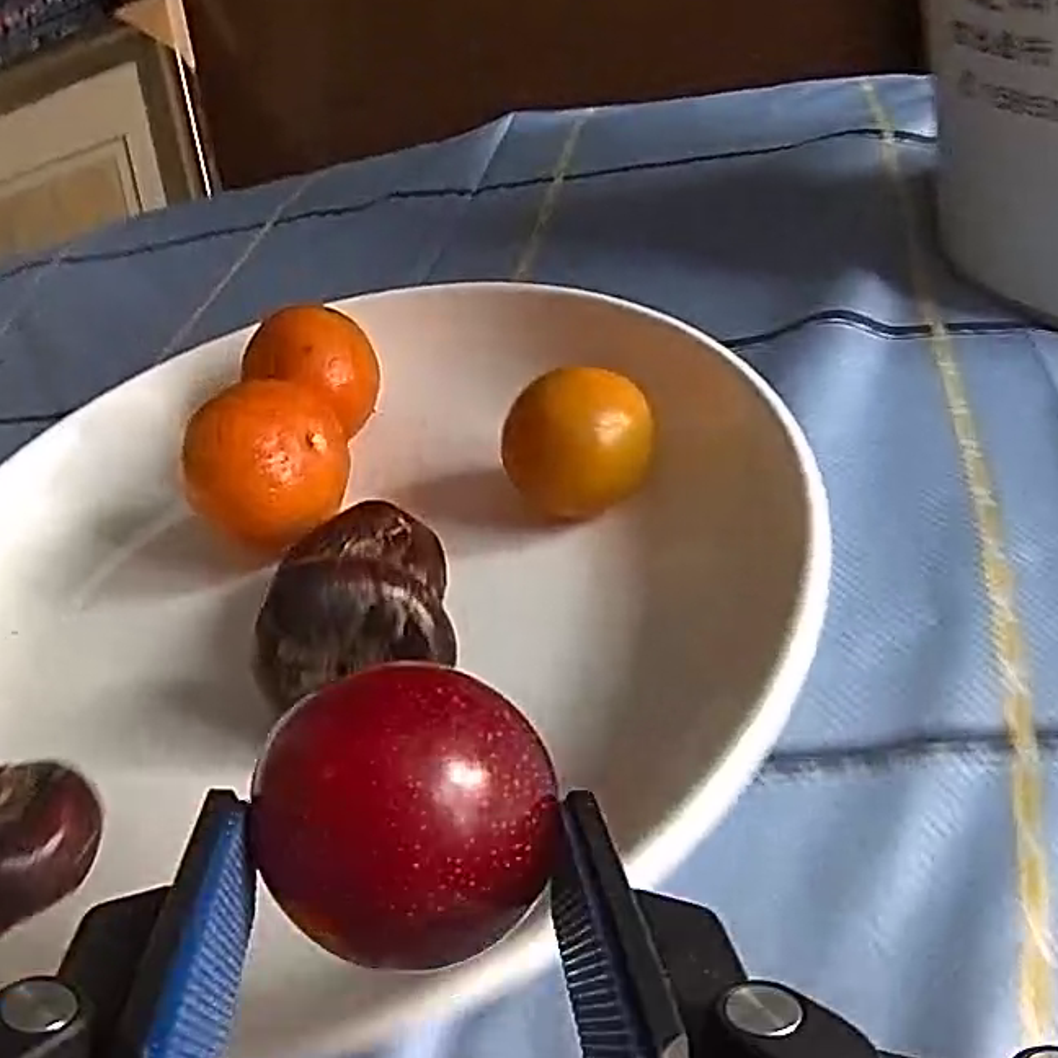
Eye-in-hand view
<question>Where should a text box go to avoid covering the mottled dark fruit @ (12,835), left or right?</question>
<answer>Right</answer>
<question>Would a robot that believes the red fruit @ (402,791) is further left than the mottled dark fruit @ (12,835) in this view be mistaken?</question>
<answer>Yes</answer>
